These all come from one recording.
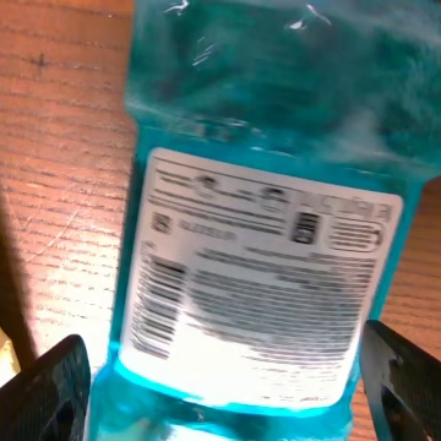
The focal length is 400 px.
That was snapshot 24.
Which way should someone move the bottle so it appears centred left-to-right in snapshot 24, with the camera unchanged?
left
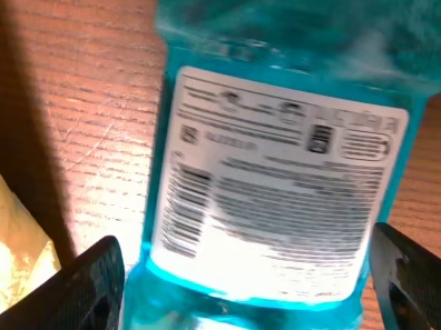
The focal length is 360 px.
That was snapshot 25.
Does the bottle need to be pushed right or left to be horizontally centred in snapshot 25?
left
